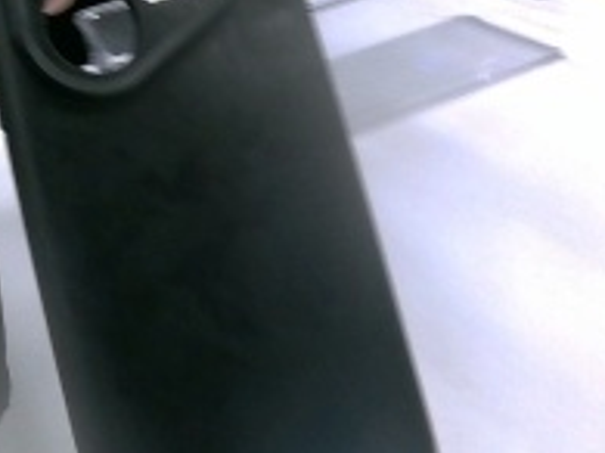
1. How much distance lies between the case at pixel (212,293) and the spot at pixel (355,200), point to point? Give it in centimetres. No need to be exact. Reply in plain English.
It comes to 4 centimeters.
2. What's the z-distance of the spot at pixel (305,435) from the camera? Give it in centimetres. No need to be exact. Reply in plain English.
Around 13 centimeters.
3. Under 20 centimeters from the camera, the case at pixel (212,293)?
Yes
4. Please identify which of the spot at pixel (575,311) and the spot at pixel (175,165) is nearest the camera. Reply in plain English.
That's the spot at pixel (175,165).
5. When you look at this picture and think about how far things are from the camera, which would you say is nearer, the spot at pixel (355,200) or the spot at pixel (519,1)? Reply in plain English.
The nearer one is the spot at pixel (355,200).
